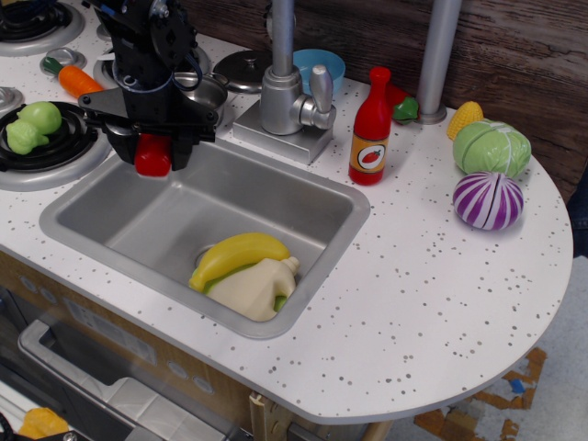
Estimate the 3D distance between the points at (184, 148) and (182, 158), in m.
0.02
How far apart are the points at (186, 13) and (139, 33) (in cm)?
3.5
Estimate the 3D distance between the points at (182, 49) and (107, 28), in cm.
4.7
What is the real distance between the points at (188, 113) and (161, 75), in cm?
5.1
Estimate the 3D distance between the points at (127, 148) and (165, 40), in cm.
14.5
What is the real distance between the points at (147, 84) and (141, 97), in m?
0.02
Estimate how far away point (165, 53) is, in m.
0.35
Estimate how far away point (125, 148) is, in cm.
45.4
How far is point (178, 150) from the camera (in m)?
0.45
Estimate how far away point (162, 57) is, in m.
0.35
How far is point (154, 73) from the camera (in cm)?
36.7
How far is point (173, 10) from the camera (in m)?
0.33
